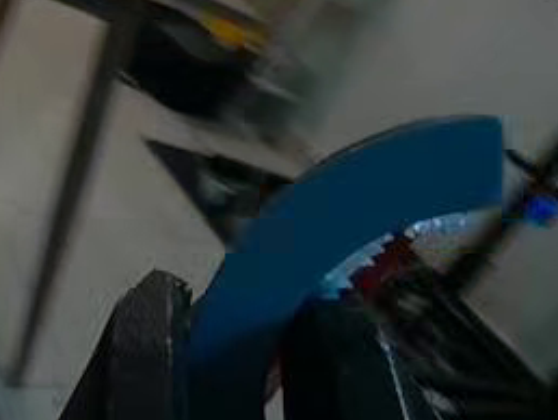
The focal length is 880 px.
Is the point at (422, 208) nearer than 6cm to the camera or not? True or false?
false
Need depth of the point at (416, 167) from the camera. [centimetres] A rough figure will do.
10cm
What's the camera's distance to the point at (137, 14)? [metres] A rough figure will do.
1.15m
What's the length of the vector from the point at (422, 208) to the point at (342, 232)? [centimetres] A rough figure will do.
1cm
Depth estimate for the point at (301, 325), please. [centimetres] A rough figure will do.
9cm
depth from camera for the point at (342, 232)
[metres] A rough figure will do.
0.09m
